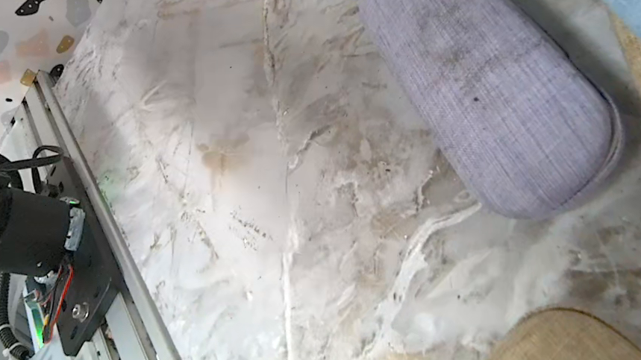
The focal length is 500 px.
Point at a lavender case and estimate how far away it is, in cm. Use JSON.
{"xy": [488, 80], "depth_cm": 20.3}
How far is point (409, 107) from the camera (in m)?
0.268
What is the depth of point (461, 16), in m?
0.221
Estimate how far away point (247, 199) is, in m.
0.323
